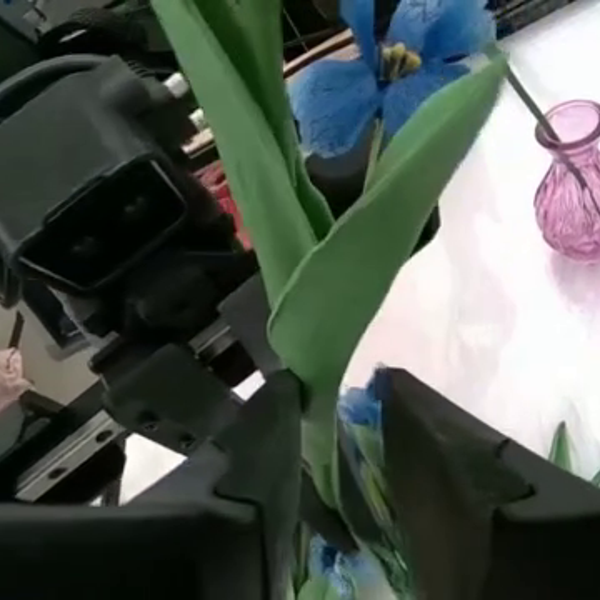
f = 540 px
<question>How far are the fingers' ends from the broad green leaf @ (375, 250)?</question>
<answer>31 mm.</answer>
